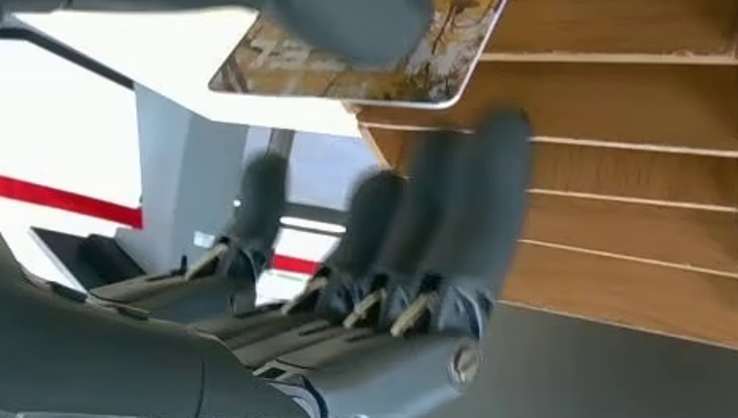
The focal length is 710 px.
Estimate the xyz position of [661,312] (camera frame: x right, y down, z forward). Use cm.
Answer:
(9.4, 3.3, 22.2)

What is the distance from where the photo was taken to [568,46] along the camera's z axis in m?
0.151

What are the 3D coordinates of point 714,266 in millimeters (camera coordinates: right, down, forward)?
(97, 16, 193)

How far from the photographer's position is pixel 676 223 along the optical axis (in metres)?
0.200

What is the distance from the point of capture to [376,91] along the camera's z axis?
0.415 feet

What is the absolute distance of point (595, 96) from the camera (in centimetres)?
17.1

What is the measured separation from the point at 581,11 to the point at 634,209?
77mm

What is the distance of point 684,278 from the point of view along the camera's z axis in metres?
0.220

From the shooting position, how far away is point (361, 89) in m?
0.128

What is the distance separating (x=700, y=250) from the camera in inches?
7.69

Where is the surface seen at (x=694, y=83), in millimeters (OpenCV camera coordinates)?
(76, -29, 160)

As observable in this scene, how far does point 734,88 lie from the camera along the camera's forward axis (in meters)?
0.155

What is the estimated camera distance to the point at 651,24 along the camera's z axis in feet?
0.471
